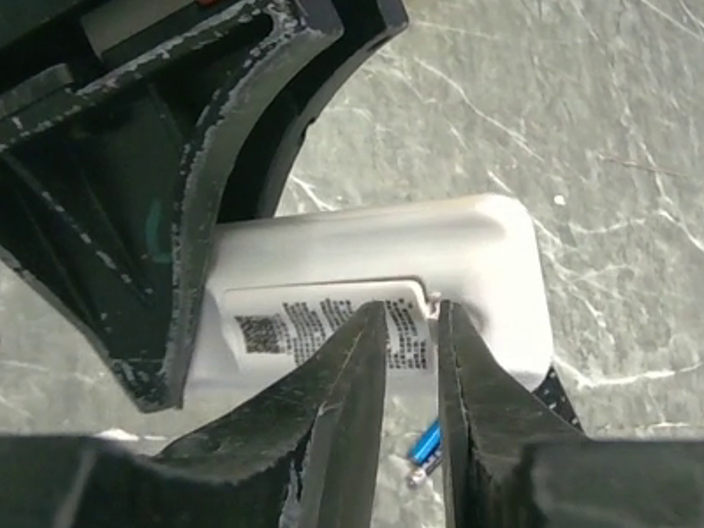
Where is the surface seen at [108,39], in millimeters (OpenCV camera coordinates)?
(-49, -45, 143)

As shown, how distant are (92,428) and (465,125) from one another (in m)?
0.33

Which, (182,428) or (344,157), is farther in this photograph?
(344,157)

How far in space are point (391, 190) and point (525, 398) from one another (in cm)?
40.9

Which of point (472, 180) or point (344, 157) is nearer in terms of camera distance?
point (344, 157)

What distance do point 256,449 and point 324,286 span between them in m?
0.09

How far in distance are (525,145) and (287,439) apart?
50.4 centimetres

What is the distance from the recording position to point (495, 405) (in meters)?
0.09

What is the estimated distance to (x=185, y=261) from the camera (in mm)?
167

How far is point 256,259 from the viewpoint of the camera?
177mm

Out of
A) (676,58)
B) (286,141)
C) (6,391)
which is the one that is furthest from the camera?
(676,58)

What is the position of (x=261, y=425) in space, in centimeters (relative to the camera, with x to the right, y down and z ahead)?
(-1.1, 1.9, 8.5)

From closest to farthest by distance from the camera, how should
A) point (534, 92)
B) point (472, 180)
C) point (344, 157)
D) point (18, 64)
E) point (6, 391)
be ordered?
point (18, 64)
point (6, 391)
point (344, 157)
point (472, 180)
point (534, 92)

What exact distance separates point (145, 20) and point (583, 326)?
17.98 inches

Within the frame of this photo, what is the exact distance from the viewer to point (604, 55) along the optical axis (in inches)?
23.92

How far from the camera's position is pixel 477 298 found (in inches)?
5.95

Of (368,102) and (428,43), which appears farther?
(428,43)

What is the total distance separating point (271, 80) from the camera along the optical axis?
137mm

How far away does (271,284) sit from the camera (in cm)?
17.3

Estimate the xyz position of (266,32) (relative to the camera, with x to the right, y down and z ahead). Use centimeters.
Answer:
(-1.5, -4.2, 12.7)

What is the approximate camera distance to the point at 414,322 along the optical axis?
157 mm

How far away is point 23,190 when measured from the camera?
0.569 ft

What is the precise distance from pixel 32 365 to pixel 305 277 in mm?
277
